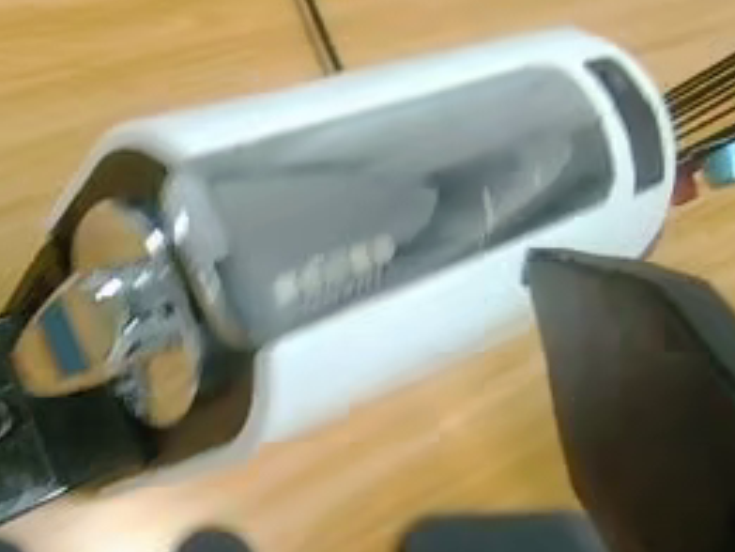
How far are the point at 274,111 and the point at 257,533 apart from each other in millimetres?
255

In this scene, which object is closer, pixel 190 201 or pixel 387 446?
pixel 190 201

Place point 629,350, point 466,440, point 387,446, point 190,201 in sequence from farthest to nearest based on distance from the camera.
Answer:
point 466,440 → point 387,446 → point 190,201 → point 629,350

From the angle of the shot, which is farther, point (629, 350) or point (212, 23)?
point (212, 23)

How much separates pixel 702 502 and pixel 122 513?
13.16 inches

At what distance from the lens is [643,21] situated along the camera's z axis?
81.0 centimetres

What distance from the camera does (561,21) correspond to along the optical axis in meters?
0.735

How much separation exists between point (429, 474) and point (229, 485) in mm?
135

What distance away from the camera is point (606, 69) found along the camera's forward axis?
0.319 m

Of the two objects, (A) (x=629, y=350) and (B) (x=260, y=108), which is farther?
(B) (x=260, y=108)

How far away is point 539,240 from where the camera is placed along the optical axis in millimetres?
277

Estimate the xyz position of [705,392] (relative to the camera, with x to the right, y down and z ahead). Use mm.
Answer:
(33, 12, 91)

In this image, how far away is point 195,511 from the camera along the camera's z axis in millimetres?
400

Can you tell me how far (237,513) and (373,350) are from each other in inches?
8.45

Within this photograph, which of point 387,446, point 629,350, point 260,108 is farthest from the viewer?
point 387,446

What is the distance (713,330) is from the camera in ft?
0.311

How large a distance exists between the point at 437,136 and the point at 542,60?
0.066m

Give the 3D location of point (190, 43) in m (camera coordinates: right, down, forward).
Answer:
(-0.104, -0.137, 0.497)

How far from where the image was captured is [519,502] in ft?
1.759

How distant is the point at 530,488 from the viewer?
0.545 m

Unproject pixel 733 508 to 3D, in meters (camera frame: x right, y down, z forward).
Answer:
(0.034, 0.022, 0.085)

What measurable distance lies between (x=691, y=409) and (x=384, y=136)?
16.5 centimetres

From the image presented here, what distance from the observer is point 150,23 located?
1.591 feet
